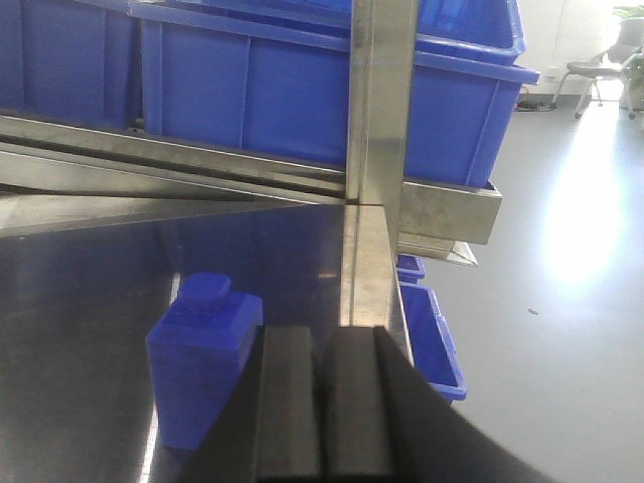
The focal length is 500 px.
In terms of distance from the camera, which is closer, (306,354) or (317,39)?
(306,354)

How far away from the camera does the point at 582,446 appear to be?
1237 mm

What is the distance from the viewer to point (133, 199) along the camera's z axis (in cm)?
56.2

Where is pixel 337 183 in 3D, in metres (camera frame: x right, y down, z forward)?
(0.018, -0.049, 0.595)

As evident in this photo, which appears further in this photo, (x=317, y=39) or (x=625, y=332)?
(x=625, y=332)

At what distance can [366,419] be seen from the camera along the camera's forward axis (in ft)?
0.282

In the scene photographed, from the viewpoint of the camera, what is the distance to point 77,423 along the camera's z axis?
0.890 feet

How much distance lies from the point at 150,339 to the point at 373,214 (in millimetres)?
339

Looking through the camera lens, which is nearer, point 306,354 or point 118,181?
point 306,354

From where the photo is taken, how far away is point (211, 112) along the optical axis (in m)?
0.601

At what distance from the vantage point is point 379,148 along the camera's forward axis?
0.530 meters

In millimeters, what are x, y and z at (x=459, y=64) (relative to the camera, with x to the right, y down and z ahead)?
(149, -174, 549)

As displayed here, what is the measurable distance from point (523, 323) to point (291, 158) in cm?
136.0

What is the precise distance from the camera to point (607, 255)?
2137 millimetres

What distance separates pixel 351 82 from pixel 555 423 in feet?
3.879

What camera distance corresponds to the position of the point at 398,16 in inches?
18.80

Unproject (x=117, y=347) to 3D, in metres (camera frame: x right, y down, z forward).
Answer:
(-0.134, 0.081, 0.329)

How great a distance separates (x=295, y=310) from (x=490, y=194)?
0.335 m

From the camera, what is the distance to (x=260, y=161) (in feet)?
1.950

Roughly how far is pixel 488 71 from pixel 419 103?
8.0cm

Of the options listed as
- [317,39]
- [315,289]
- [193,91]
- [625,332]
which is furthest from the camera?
[625,332]

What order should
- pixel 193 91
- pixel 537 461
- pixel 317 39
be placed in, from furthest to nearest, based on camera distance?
pixel 537 461 > pixel 193 91 > pixel 317 39

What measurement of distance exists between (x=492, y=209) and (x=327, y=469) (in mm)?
570
